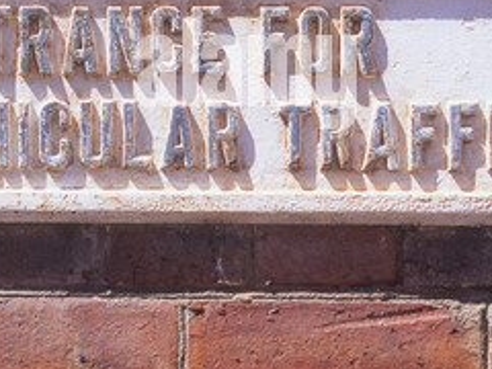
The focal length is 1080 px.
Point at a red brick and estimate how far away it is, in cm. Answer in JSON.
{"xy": [333, 339], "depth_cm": 81.6}
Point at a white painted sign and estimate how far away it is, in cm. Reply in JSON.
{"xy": [216, 87], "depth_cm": 80.2}
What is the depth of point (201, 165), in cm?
80.4
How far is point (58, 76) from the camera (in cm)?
80.5
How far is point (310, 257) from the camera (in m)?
0.817
